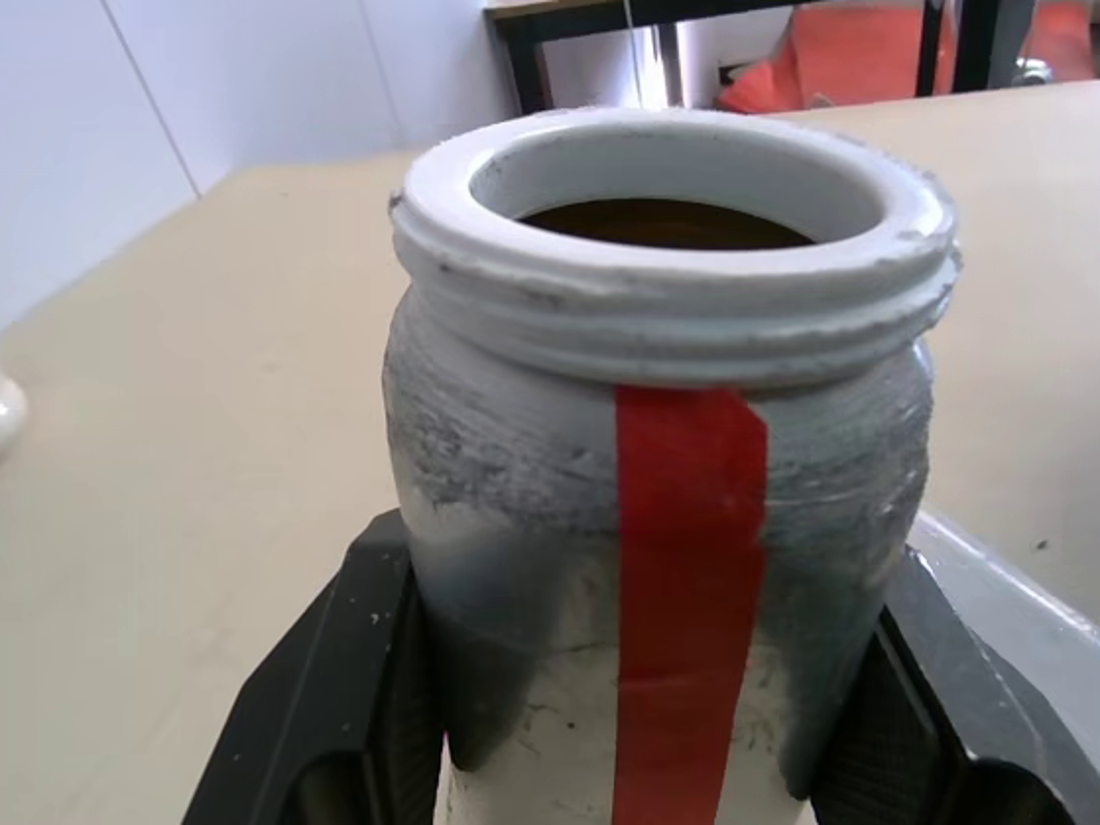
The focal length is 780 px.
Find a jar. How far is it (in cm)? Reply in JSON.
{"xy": [662, 412], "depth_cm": 5.3}
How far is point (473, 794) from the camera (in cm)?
8.0
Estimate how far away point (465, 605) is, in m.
0.064
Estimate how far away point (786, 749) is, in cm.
6.9
